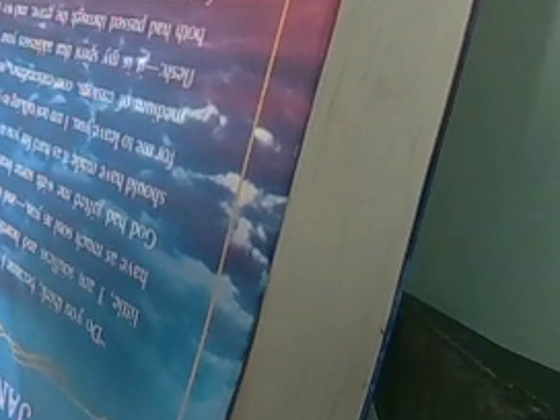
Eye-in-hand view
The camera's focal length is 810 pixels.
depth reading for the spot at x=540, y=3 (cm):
13.2
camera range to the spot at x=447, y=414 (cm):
10.9
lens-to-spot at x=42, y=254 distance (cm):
14.1
